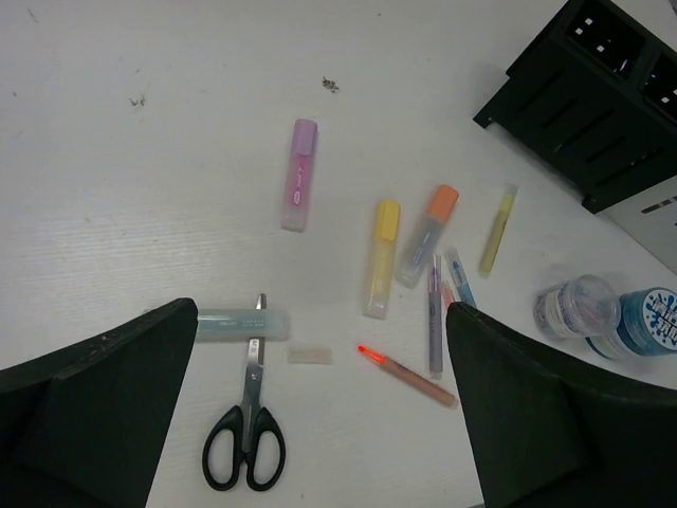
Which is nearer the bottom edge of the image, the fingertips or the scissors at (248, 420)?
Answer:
The scissors at (248, 420)
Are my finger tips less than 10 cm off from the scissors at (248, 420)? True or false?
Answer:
False
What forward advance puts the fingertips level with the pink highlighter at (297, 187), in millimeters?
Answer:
222 mm
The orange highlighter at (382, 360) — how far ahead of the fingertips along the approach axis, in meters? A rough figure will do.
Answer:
0.09 m
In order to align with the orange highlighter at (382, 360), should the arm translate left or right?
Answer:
Right
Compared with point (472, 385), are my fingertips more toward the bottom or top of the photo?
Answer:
Top
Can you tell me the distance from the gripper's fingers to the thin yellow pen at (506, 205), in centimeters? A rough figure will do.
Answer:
37 cm
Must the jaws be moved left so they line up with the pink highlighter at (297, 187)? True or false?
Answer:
True
